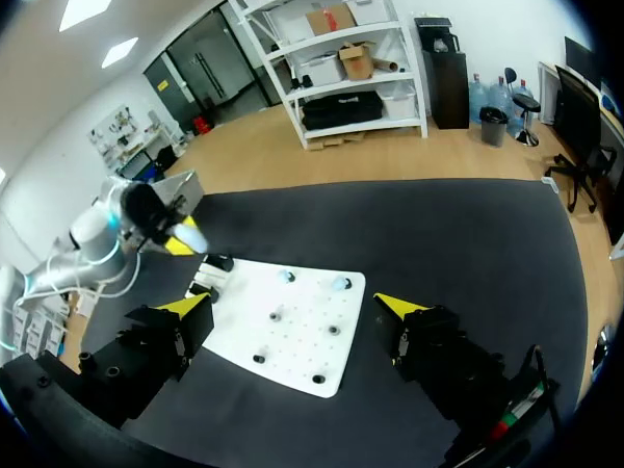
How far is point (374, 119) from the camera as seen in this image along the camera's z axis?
1.682m

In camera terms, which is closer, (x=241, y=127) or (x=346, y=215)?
(x=346, y=215)

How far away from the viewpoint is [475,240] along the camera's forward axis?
24.2 centimetres

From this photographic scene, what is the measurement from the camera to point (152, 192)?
0.305m

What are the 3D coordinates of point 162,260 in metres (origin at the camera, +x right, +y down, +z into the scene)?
(-0.367, 0.071, 0.453)

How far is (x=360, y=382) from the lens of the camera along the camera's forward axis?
0.646 feet

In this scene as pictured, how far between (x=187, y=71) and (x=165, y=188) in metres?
4.201

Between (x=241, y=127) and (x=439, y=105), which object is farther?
(x=241, y=127)

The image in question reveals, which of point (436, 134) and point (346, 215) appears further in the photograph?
point (436, 134)

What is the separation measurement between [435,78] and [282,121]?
6.986 feet

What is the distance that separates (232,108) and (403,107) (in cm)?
338.3

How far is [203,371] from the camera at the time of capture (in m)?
0.253

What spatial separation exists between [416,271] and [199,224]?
0.476m

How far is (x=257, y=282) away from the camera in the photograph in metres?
0.323

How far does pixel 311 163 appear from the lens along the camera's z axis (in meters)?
1.842

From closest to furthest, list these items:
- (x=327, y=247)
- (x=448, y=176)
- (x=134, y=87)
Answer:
1. (x=327, y=247)
2. (x=448, y=176)
3. (x=134, y=87)

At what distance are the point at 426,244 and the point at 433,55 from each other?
176.8cm

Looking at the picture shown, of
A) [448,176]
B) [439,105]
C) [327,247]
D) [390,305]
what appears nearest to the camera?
[390,305]

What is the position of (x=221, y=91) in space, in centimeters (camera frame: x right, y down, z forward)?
(-168.8, -267.4, 324.0)

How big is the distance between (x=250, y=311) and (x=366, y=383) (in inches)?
7.28

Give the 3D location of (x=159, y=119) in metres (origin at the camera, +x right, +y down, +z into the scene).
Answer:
(-3.391, -2.536, 3.552)

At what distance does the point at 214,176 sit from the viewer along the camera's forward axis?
241.7cm

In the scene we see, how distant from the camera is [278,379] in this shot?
0.223 metres
